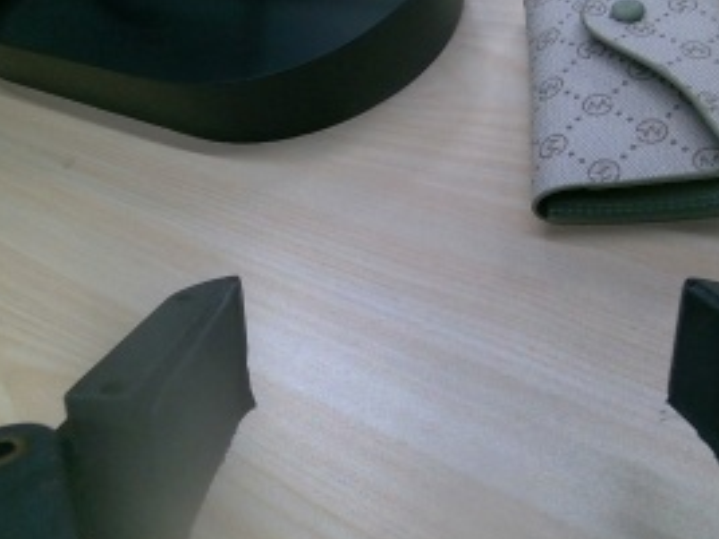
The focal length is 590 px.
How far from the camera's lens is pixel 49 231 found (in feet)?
0.77

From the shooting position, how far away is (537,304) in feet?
0.53

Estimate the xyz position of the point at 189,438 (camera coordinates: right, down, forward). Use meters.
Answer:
(-0.022, 0.022, 0.078)

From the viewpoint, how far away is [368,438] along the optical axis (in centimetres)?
15.3

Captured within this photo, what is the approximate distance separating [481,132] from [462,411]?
0.333ft

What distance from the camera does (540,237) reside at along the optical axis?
17.3 cm

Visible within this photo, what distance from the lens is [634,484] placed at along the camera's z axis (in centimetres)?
12.9

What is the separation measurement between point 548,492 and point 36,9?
37.6cm

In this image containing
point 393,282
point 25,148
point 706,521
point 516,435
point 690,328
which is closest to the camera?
point 690,328

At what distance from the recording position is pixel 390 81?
0.726 feet

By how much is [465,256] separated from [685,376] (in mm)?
90

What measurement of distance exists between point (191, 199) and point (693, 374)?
18.3 cm

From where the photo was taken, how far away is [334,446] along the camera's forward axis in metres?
0.15

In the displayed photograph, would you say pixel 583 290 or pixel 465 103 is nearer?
pixel 583 290

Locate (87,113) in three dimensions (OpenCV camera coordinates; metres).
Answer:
(-0.123, -0.071, 0.276)

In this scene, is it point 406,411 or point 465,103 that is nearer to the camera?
point 406,411

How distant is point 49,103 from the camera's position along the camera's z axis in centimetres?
29.0

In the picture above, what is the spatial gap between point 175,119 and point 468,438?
0.17 meters

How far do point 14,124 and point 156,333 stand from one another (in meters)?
0.26

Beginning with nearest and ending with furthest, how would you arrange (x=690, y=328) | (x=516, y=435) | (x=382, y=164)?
(x=690, y=328)
(x=516, y=435)
(x=382, y=164)

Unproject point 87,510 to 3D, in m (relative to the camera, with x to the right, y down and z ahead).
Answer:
(-0.030, 0.027, 0.068)

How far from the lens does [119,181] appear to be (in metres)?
0.24

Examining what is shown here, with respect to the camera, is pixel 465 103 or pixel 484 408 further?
pixel 465 103
